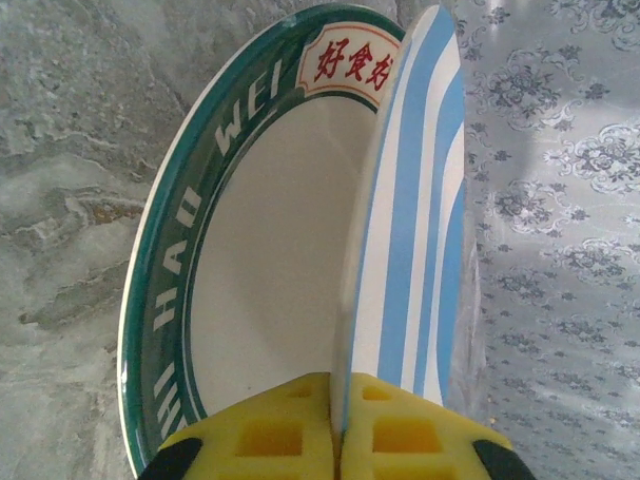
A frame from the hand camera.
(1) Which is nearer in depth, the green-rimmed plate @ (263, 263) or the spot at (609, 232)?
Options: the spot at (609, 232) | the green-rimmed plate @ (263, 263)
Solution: the green-rimmed plate @ (263, 263)
